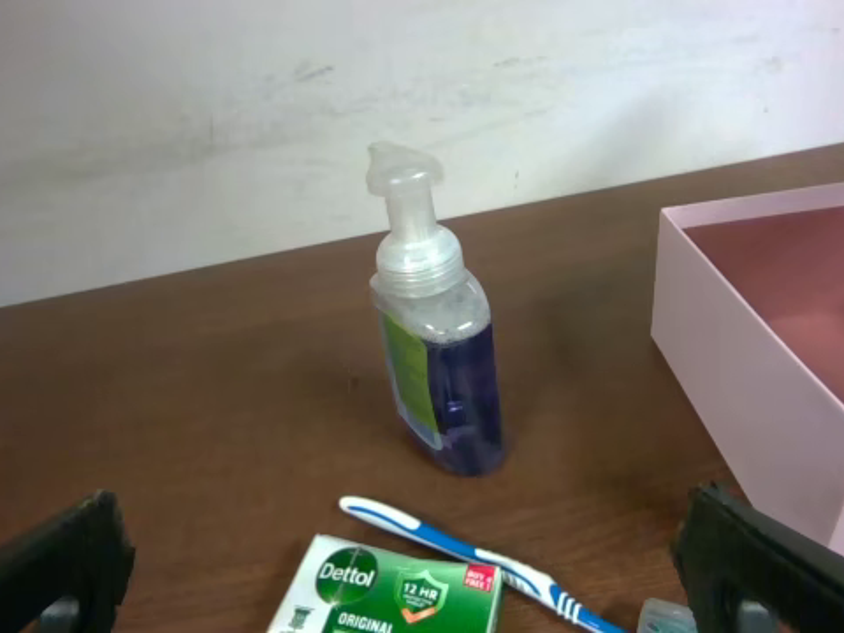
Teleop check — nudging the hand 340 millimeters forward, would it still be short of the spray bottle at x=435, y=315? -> No.
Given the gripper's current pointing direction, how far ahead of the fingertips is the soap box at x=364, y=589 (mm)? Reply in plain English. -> The soap box at x=364, y=589 is 91 millimeters ahead.
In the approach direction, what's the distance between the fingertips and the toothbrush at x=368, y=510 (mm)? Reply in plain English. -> That'd be 151 millimeters.
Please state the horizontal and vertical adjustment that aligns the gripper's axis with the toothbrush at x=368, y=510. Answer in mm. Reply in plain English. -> In the gripper's frame, pointing the fingers straight at the toothbrush at x=368, y=510 calls for a shift of 20 millimeters left and 148 millimeters down.
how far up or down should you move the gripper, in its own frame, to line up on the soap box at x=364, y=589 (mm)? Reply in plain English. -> For the arm to point straight at the soap box at x=364, y=589, its up/down shift in the gripper's frame is 132 millimeters down.
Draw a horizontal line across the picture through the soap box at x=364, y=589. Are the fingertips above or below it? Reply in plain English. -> The fingertips appear above the soap box at x=364, y=589 in the picture.
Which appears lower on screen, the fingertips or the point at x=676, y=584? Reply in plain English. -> The point at x=676, y=584 is lower in the photo.
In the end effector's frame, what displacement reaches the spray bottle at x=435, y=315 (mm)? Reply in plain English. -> It's 13 millimeters right, 42 millimeters down and 166 millimeters forward in the gripper's frame.
